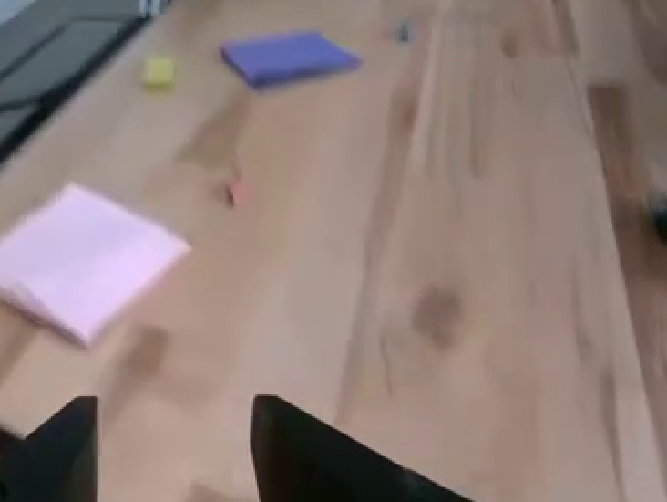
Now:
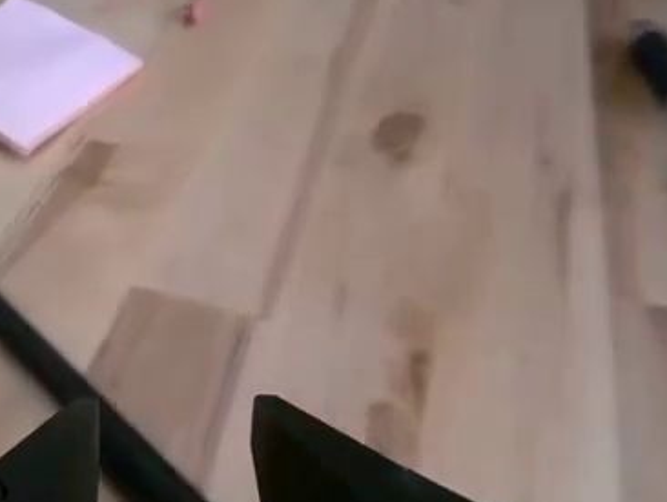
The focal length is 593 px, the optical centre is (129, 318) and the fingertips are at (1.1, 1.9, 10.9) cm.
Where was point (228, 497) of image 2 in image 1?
out of view
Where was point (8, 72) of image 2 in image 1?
[68, 262]
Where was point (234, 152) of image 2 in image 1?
[280, 337]
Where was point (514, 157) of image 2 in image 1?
[554, 337]
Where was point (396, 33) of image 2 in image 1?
[425, 209]
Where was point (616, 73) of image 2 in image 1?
[643, 247]
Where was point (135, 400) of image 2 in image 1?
out of view
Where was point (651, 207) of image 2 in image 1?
out of view
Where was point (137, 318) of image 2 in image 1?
out of view
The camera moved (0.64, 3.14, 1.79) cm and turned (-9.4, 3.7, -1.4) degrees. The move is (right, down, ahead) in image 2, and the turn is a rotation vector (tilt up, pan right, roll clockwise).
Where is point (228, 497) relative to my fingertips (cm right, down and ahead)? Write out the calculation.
Same point in image 1: out of view, so can't triangulate
Estimated depth ~ 13.9 cm
Right of the camera = (x - centre x) * depth / focal length = (228 - 129) * 13.9 / 593 = 2.3 cm
Down from the camera = (y - centre y) * depth / focal length = (497 - 318) * 13.9 / 593 = 4.2 cm
From the fingertips = (right, down, depth) - fingertips = (2.3, 4.2, 13.9) - (1.1, 1.9, 10.9) = (1.2, 2.3, 3.0) cm
Between the fingers? no
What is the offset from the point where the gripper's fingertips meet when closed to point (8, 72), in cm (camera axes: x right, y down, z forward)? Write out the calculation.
Same point in image 1: (68, 262)
Lens distortion: small
Corrected for the turn = (68, 262) rotated by (9.4, -3.7, 1.4) degrees = (29, 158)
Shift in y = 158 - 72 = 86 px
Pixels from centre = 158 - 318 = -160 px
Depth = (focal length * move down - pixels from centre * move ahead) / shift = (593 * 3.14 - (-160) * 1.79) / 86 = (1862.02 - (-286.4)) / 86 = 2148.42 / 86 = 25.0 cm
Right of the camera = (x - centre x) * depth / focal length = (8 - 129) * 25.0 / 593 = -5.1 cm
Down from the camera = (y - centre y) * depth / focal length = (72 - 318) * 25.0 / 593 = -10.4 cm
From the fingertips = (right, down, depth) - fingertips = (-5.1, -10.4, 25.0) - (1.1, 1.9, 10.9) = (-6.2, -12.3, 14.1) cm
Between the fingers? no
